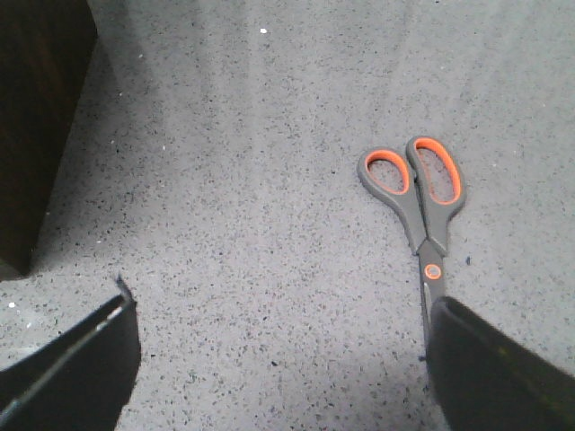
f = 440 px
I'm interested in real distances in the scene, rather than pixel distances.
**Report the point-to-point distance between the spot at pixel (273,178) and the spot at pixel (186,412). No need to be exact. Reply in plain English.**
The real-world distance between the spot at pixel (273,178) and the spot at pixel (186,412) is approximately 7 inches.

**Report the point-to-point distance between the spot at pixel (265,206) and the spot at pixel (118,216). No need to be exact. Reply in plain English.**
The real-world distance between the spot at pixel (265,206) and the spot at pixel (118,216) is approximately 4 inches.

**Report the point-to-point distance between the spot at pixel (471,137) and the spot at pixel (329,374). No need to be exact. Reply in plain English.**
The real-world distance between the spot at pixel (471,137) and the spot at pixel (329,374) is approximately 9 inches.

